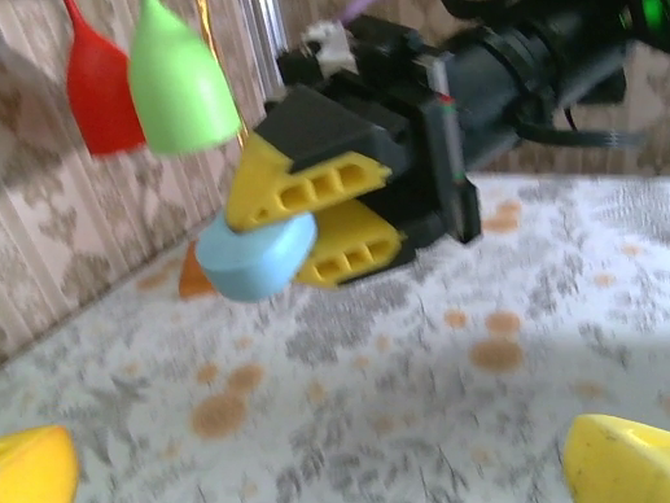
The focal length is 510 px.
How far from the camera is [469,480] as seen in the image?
30.5 cm

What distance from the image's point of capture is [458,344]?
414mm

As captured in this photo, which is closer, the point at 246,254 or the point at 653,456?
the point at 653,456

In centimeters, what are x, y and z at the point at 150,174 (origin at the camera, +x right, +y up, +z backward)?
(-24.5, 10.2, -66.0)

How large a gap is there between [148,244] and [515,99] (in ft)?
1.82

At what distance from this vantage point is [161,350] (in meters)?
0.47

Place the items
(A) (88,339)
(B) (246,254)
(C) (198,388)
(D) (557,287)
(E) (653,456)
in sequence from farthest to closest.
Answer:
1. (A) (88,339)
2. (D) (557,287)
3. (C) (198,388)
4. (B) (246,254)
5. (E) (653,456)

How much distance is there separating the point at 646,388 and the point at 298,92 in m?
0.30

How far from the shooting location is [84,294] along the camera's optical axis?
59.1 cm

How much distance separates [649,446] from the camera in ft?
0.26

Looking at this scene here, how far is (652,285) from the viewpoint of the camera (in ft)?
1.42

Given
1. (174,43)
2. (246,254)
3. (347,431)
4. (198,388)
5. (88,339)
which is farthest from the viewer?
(88,339)

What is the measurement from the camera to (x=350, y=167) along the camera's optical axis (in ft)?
0.64

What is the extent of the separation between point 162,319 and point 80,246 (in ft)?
0.50

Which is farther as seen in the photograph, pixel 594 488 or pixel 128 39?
pixel 128 39

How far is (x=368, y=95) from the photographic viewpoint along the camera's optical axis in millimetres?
211

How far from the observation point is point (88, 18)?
567 millimetres

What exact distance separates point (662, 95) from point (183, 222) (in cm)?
62.2

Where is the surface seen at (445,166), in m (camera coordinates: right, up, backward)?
(0.044, 0.034, -0.205)

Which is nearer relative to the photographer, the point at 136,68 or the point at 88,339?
the point at 136,68

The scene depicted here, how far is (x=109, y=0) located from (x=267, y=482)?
0.57 metres

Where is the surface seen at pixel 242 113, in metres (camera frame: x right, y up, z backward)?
(-0.147, 0.220, -0.802)

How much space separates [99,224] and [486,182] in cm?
49.6
